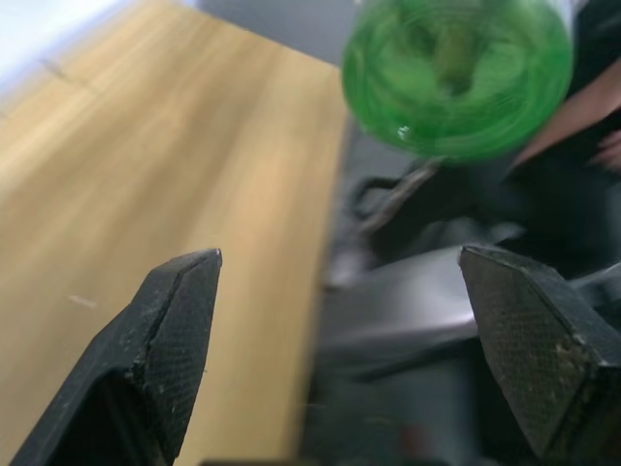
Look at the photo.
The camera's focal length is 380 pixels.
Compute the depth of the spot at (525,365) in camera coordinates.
About 7.2 cm.
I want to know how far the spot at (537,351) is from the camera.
Around 6.9 cm.
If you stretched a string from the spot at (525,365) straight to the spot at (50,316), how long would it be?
Somewhere around 25.4 cm.
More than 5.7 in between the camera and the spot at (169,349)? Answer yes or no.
no
